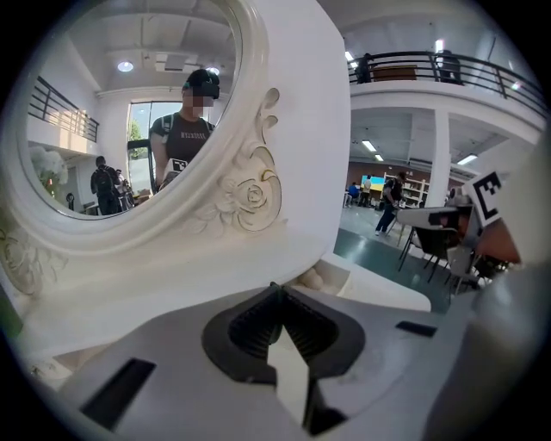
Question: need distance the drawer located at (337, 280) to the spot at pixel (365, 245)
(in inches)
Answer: About 89.4 inches.

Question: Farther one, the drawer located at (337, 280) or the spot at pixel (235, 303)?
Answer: The drawer located at (337, 280).

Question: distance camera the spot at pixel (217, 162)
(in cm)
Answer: About 18.2 centimetres.

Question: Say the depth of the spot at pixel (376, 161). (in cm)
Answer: About 363.3 centimetres.

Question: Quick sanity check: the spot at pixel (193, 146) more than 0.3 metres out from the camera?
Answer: No.

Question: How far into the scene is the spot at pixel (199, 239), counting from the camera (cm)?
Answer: About 21.0 centimetres.

